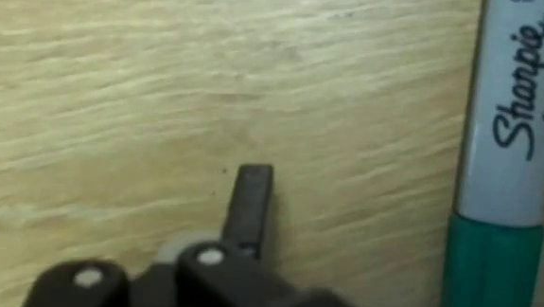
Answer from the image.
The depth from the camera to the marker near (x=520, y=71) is 16cm.
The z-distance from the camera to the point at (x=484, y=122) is 16cm.
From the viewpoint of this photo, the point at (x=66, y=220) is 18cm away.
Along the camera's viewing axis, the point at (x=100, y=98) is 17cm out.
